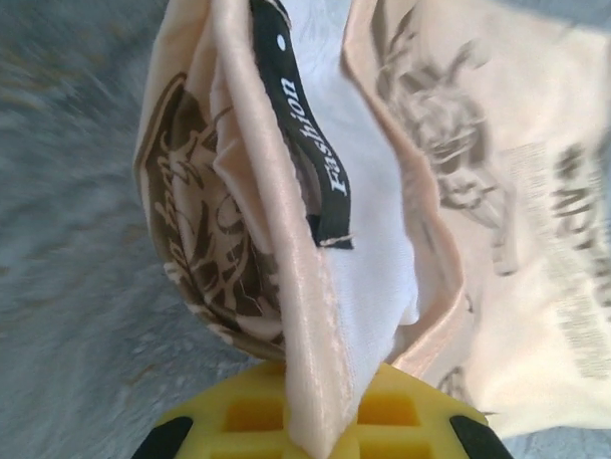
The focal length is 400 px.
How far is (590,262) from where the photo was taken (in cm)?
24.7

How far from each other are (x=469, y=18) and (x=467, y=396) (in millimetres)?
226

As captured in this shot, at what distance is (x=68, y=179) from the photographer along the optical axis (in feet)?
0.541

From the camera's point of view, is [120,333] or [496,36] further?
[496,36]

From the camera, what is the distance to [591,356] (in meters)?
0.224

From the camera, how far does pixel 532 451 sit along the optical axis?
9.06 inches

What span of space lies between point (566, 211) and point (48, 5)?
0.303m

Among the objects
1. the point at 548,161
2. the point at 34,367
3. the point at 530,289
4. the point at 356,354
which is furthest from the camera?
the point at 548,161

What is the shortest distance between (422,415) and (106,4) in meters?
0.204

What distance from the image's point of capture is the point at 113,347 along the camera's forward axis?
165 millimetres

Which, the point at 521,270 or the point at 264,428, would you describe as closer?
the point at 264,428

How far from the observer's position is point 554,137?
255mm

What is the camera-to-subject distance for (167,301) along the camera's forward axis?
0.567 feet

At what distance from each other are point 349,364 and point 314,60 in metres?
0.177

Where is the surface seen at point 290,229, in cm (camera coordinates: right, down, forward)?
(-0.2, 0.0, 6.1)

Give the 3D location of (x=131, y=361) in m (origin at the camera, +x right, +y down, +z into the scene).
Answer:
(-0.073, 0.055, 0.166)

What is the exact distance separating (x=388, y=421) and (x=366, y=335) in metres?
0.017

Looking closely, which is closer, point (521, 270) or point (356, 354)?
point (356, 354)

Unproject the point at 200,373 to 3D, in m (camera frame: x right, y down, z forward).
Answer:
(-0.047, 0.063, 0.175)

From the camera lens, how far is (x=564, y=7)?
0.915 ft

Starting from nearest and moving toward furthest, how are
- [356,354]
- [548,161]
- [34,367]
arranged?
[356,354], [34,367], [548,161]

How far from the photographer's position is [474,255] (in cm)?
21.9

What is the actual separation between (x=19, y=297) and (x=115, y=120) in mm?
82
